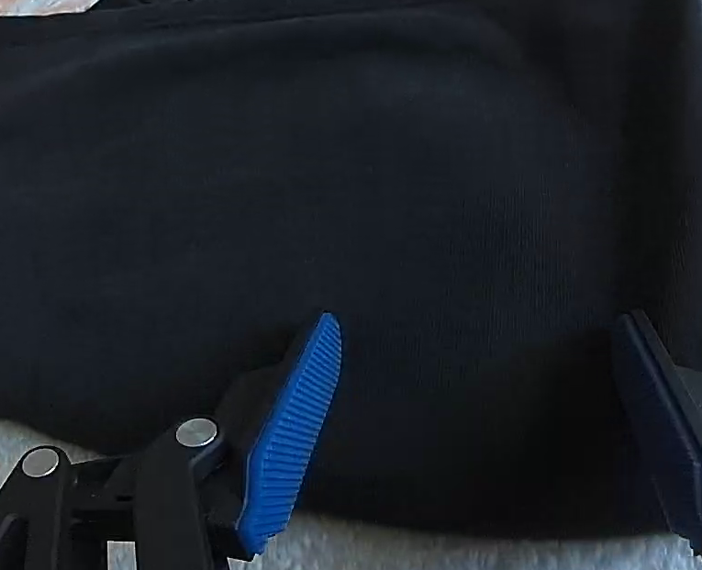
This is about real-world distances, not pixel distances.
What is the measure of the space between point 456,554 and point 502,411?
0.119 feet

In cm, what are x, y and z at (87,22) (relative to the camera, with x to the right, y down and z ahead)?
(-15.2, -13.1, 26.1)

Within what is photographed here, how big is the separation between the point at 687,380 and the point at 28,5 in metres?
0.534

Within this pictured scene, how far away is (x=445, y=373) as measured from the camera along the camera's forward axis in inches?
5.02

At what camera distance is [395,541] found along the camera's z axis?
12.4 cm

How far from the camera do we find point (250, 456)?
3.23 inches

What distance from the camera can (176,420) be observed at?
14.0cm

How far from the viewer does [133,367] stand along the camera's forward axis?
0.490 ft

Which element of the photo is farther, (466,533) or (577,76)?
(577,76)

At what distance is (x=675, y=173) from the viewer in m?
0.128

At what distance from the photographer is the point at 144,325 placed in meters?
0.154

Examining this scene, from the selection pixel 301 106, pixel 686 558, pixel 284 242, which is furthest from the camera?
pixel 301 106

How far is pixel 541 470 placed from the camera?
115 mm

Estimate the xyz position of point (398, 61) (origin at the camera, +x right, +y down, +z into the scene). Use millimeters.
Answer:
(15, -75, 179)

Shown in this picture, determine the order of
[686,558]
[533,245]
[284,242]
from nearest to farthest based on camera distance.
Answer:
1. [686,558]
2. [533,245]
3. [284,242]

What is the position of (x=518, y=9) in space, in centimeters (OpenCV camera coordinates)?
(5.8, -10.0, 18.0)

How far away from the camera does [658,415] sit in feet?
0.271

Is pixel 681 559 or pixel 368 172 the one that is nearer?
pixel 681 559

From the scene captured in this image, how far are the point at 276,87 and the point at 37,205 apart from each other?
10.4 centimetres

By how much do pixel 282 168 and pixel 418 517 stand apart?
10.5 centimetres

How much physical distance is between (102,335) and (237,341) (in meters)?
0.046

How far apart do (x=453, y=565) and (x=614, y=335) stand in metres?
0.064

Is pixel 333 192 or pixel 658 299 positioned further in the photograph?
pixel 333 192
